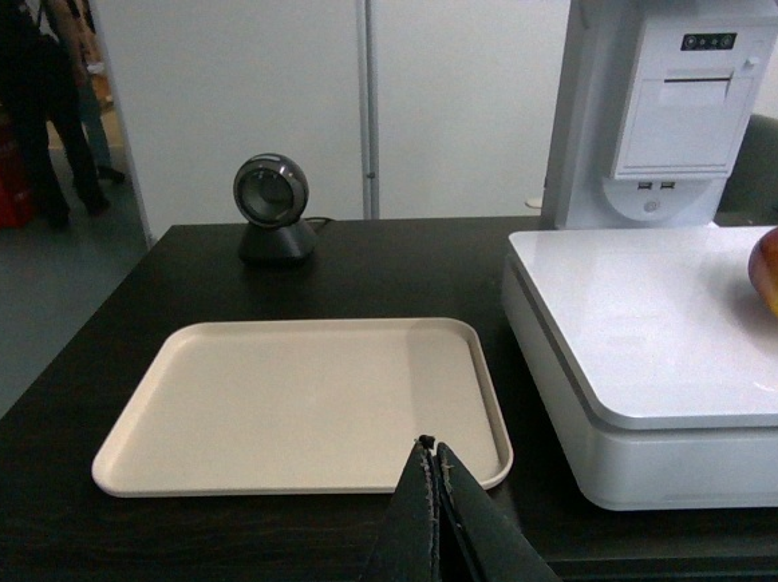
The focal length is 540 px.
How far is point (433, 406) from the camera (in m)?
0.45
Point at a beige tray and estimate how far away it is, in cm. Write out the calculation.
Pixel: (265, 407)
Endpoints: (123, 410), (496, 403)
Apparent size = √((496 − 123)² + (410 − 403)²) = 373 px
Real size ≈ 30.5 cm
Distance = focal length × real size ÷ apparent size = 540 × 30.5 ÷ 373 = 44.2 cm
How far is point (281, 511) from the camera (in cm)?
36.7
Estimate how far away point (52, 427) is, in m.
0.44
